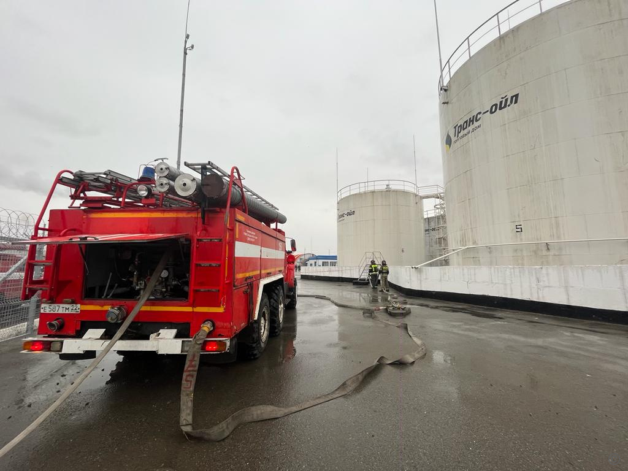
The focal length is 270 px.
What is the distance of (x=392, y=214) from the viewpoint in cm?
2156

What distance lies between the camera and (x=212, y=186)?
306 centimetres

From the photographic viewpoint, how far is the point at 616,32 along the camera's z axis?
8.20m

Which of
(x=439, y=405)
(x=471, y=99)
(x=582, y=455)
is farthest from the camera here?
(x=471, y=99)

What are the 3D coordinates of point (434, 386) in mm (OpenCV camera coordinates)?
(1527, 1908, 3445)

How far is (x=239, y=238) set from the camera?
360cm

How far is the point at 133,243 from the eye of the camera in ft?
11.8

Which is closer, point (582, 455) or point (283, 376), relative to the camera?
point (582, 455)

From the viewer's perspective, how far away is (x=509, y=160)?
32.1 feet

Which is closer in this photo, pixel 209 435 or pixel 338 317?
pixel 209 435

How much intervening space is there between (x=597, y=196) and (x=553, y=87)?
3832 millimetres

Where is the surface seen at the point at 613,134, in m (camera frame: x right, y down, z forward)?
(8.82, -2.99, 8.01)

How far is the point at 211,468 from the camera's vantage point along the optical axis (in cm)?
207

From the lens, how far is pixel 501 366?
161 inches

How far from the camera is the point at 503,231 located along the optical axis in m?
9.92

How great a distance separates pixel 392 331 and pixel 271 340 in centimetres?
273

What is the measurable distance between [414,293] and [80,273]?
38.4 ft

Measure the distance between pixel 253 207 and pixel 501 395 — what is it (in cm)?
452

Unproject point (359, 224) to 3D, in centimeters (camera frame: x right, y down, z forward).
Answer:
(373, -89, 2250)

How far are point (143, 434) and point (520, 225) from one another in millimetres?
11422

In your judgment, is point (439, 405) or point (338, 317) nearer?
point (439, 405)

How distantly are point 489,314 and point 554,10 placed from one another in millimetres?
10324

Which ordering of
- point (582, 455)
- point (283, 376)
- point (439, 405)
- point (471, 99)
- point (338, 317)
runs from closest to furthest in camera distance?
point (582, 455) → point (439, 405) → point (283, 376) → point (338, 317) → point (471, 99)
